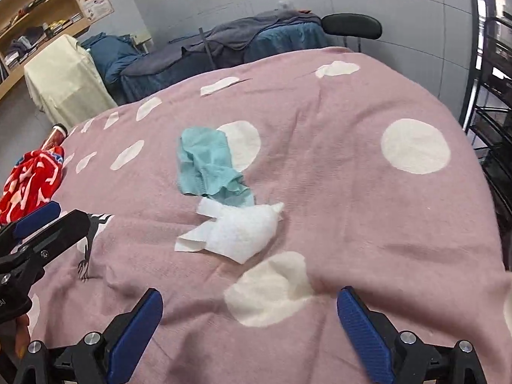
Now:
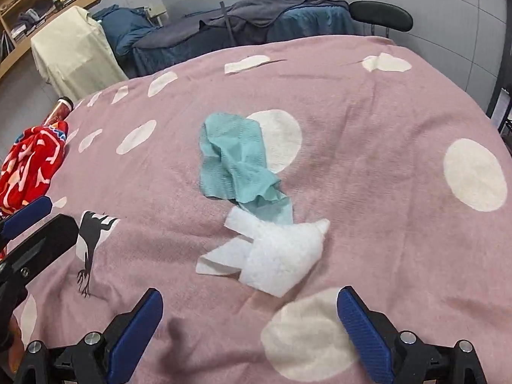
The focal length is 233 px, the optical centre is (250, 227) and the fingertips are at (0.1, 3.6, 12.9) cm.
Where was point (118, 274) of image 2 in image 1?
[111, 255]
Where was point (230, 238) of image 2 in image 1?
[201, 223]
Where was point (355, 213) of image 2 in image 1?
[307, 195]
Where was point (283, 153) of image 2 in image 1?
[246, 154]
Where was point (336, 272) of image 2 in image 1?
[293, 245]
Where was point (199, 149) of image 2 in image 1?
[178, 158]
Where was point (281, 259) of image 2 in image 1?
[240, 232]
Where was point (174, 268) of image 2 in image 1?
[157, 248]
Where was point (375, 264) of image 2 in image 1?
[326, 234]
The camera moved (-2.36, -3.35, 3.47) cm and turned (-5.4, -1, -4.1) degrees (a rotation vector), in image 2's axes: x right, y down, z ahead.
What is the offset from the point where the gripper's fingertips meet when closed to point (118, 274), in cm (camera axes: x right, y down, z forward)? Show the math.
Match in image 1: (111, 255)
Lens distortion: noticeable, but triangulation still works here
With the camera's turn undone = (111, 255) rotated by (5.4, 1, 4.1) degrees = (116, 223)
Disparity in y = 223 − 274 = -51 px
Pixels from centre = 223 − 227 = -4 px
Depth = (focal length × move down − pixels from centre × move ahead) / disparity = (233 × (-3.35) − (-4) × 3.47) / (-51) = (-780.55 − (-13.88)) / (-51) = -766.67 / (-51) = 15.0 cm
Right of the camera ≈ -9.7 cm
Down from the camera ≈ 3.5 cm
Offset = (right, down, depth) − fingertips = (-9.7, 3.5, 15.0) − (0.1, 3.6, 12.9) = (-9.8, -0.1, 2.1) cm
If I closed now, would that point be between the fingertips? no
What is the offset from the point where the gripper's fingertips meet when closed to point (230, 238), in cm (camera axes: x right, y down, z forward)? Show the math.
Match in image 1: (201, 223)
Lens distortion: small
With the camera's turn undone = (201, 223) rotated by (5.4, 1, 4.1) degrees = (206, 198)
Disparity in y = 198 − 238 = -40 px
Pixels from centre = 198 − 227 = -29 px
Depth = (focal length × move down − pixels from centre × move ahead) / disparity = (233 × (-3.35) − (-29) × 3.47) / (-40) = (-780.55 − (-100.63)) / (-40) = -679.92 / (-40) = 17.0 cm
Right of the camera = (x − centre x) × depth / focal length = (230 − 250) × 17.0 / 233 = -1.5 cm
Down from the camera = (y − centre y) × depth / focal length = (238 − 227) × 17.0 / 233 = 0.8 cm
Offset = (right, down, depth) − fingertips = (-1.5, 0.8, 17.0) − (0.1, 3.6, 12.9) = (-1.6, -2.8, 4.1) cm
If I closed now, would that point be between the fingertips? no
